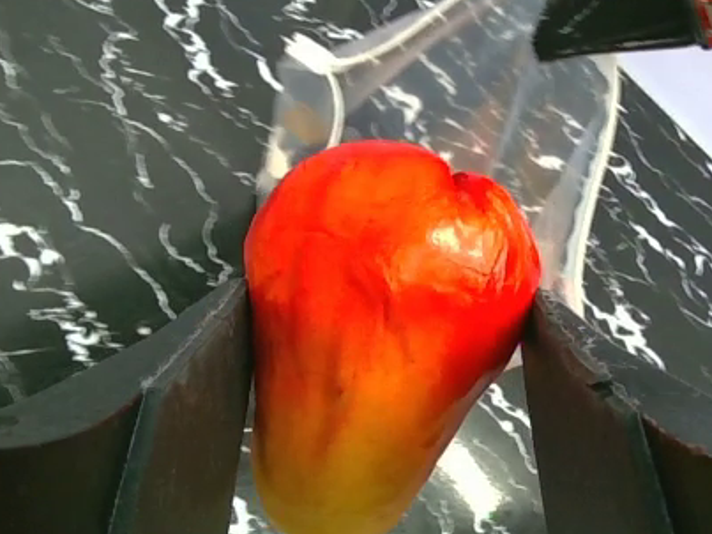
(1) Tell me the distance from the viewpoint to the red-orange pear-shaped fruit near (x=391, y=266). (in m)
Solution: 0.115 metres, roughly.
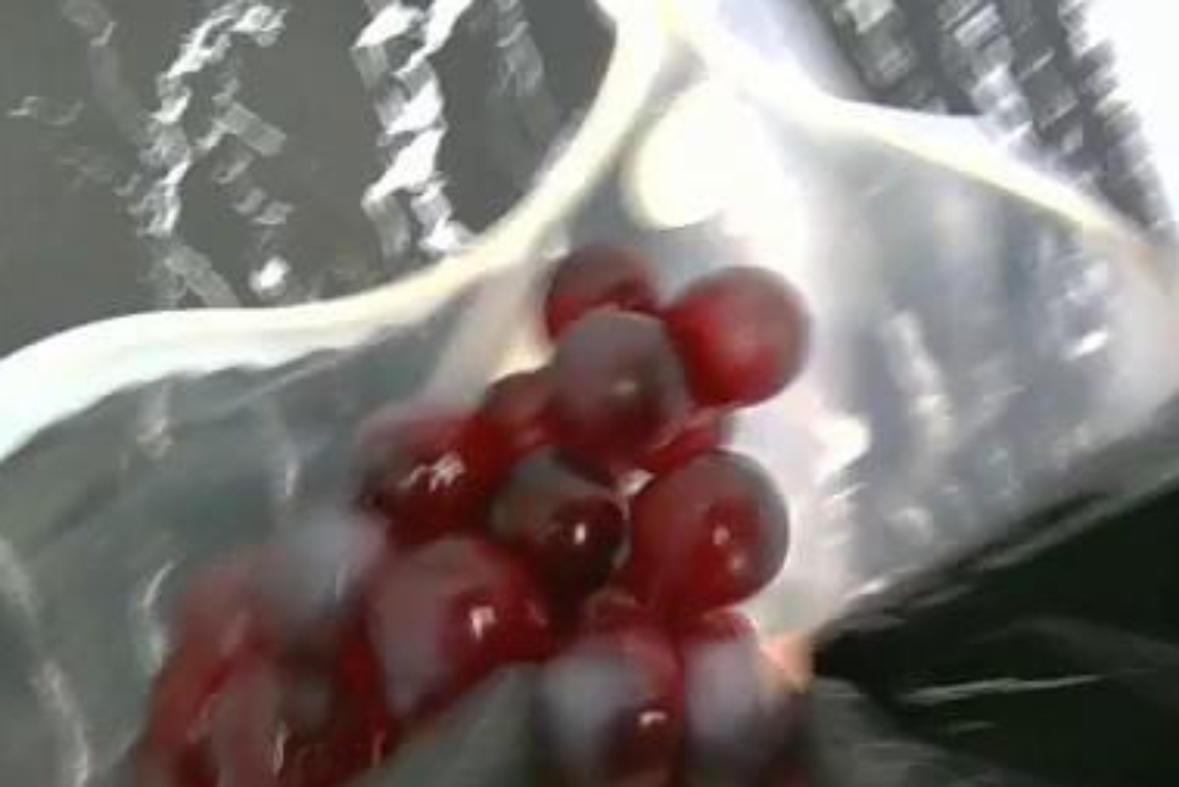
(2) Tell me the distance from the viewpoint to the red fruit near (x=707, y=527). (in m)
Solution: 0.146 metres, roughly.
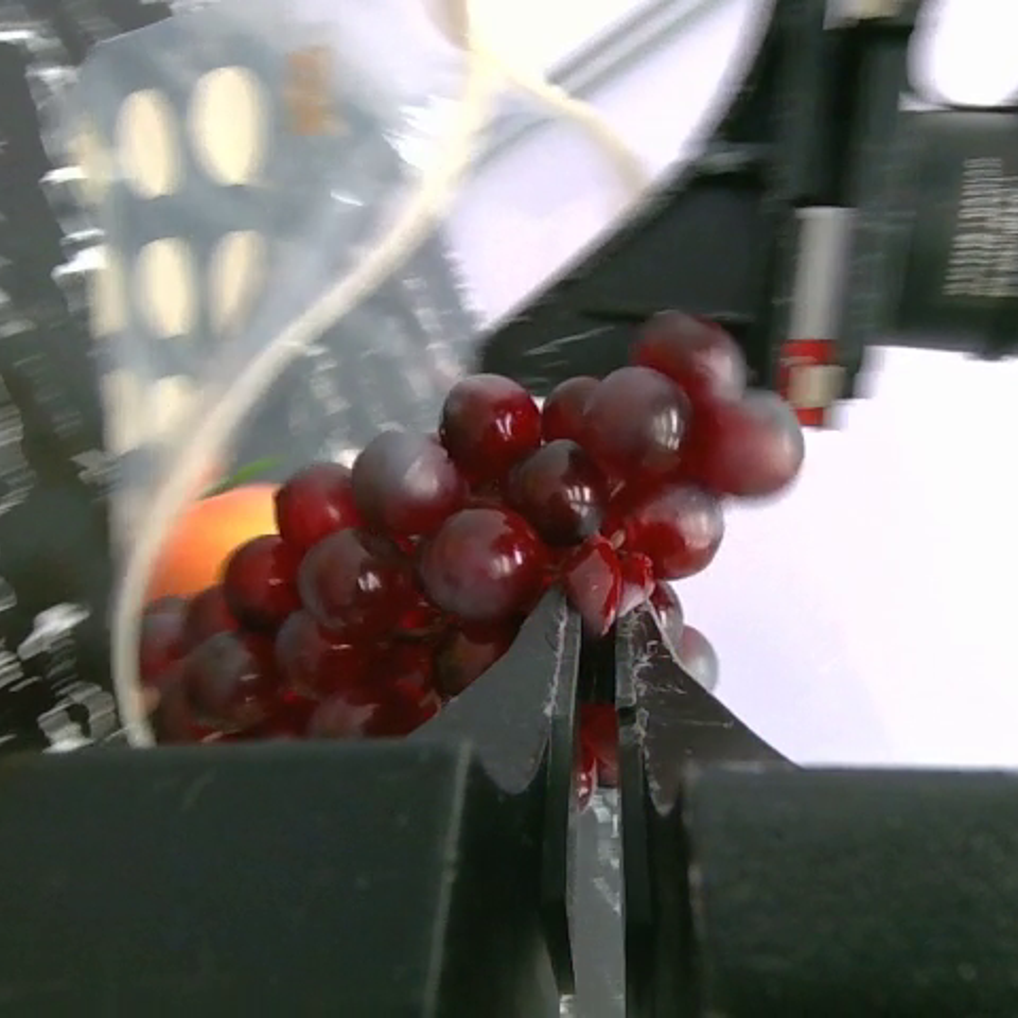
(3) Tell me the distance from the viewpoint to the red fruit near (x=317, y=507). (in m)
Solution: 0.153 metres, roughly.
